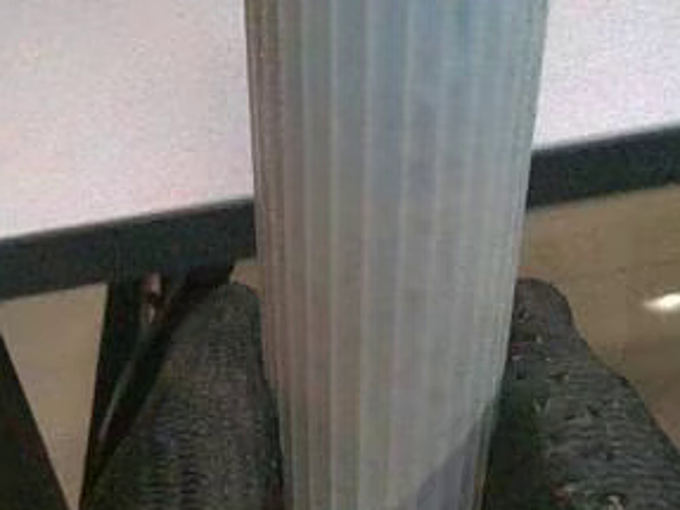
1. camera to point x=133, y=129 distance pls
About 263 mm
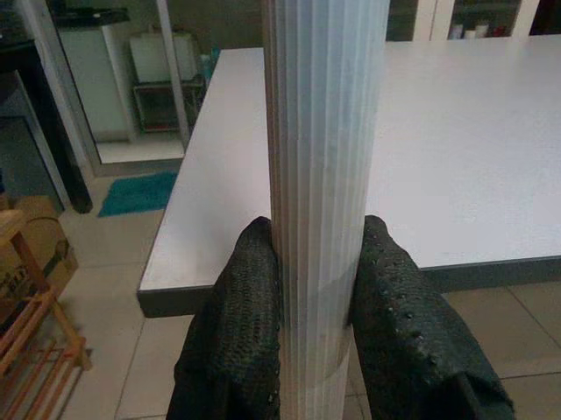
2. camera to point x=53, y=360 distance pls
About 905 mm
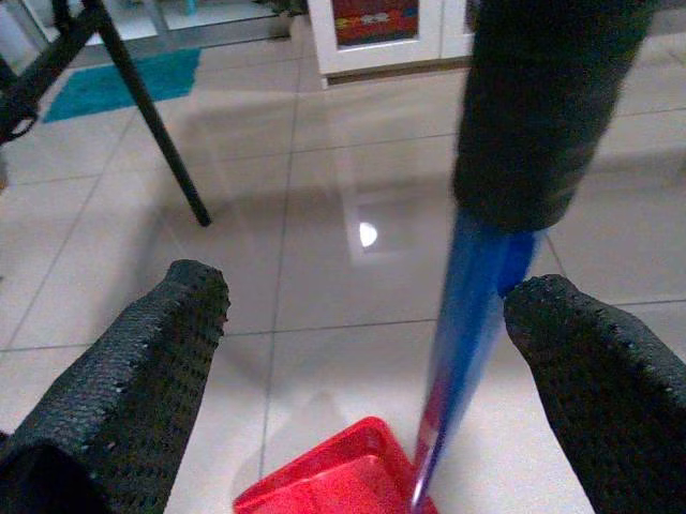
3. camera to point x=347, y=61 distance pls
About 1196 mm
